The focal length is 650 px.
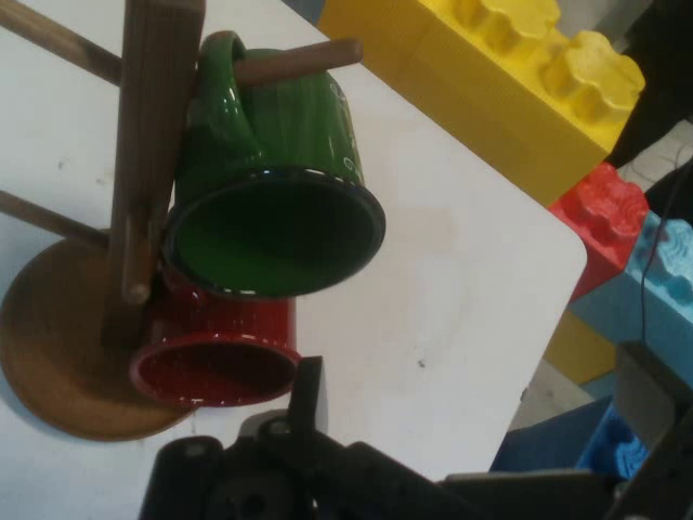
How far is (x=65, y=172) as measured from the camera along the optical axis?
49.1cm

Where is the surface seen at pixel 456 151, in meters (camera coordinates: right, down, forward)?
(0.107, -0.106, 0.641)

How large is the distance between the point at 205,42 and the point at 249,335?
0.157 m

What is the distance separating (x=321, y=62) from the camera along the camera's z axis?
0.222 meters

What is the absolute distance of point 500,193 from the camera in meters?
0.637

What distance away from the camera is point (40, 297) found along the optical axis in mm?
428

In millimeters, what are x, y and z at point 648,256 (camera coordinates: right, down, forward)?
(460, -5, 1011)

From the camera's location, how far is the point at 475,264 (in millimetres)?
587

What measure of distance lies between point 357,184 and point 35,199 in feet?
1.060

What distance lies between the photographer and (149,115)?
0.760 feet

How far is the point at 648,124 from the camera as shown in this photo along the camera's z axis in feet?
3.317

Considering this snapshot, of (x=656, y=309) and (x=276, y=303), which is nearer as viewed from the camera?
(x=276, y=303)

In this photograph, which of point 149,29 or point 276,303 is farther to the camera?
point 276,303

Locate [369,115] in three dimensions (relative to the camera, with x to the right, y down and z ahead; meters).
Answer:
(0.021, -0.137, 0.622)

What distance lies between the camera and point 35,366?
411mm

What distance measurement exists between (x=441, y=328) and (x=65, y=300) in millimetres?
287

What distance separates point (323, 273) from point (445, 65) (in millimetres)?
701

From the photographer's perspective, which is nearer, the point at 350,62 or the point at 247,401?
the point at 350,62

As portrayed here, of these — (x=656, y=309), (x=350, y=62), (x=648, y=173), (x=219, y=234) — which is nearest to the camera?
(x=350, y=62)

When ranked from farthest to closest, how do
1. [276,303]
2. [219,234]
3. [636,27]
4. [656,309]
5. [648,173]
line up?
[648,173] > [636,27] > [656,309] > [276,303] > [219,234]

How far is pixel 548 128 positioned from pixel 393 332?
19.85 inches

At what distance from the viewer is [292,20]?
2.110 feet

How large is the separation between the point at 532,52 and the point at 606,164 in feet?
0.836
